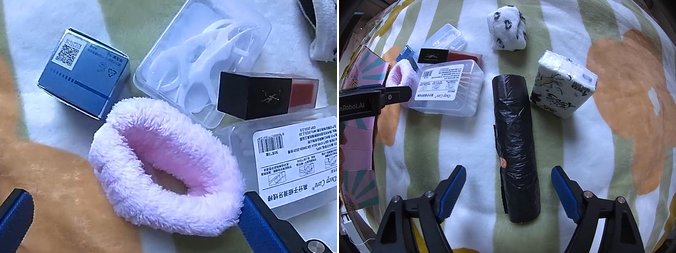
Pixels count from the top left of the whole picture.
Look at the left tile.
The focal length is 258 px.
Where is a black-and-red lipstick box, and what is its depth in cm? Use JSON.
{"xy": [265, 94], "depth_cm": 11.1}
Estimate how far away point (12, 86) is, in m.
0.147
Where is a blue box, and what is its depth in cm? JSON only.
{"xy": [84, 73], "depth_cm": 11.9}
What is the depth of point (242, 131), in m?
0.116
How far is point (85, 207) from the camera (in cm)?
13.9
